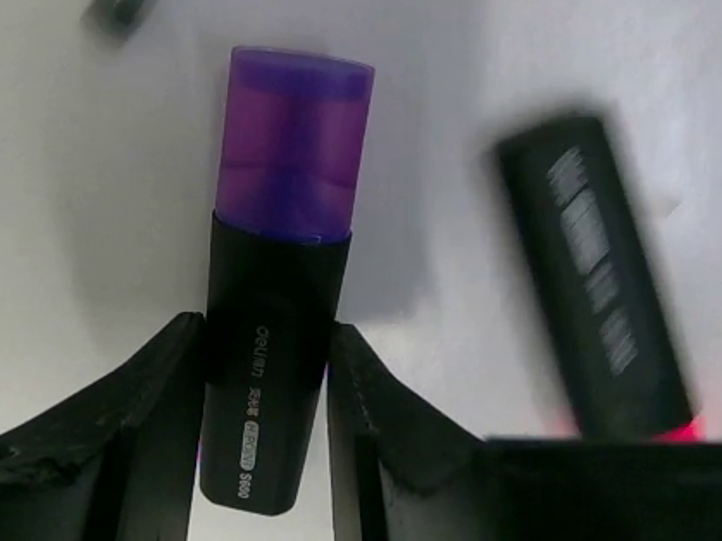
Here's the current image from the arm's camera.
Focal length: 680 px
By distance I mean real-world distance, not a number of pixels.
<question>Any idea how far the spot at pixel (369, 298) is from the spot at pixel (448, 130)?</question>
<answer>4 cm.</answer>
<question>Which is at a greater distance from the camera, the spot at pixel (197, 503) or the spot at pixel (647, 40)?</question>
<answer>The spot at pixel (647, 40).</answer>
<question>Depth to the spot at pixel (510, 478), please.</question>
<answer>3 cm.</answer>
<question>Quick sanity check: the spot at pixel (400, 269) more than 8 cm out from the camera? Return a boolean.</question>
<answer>True</answer>
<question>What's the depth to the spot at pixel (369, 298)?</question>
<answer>15 cm.</answer>
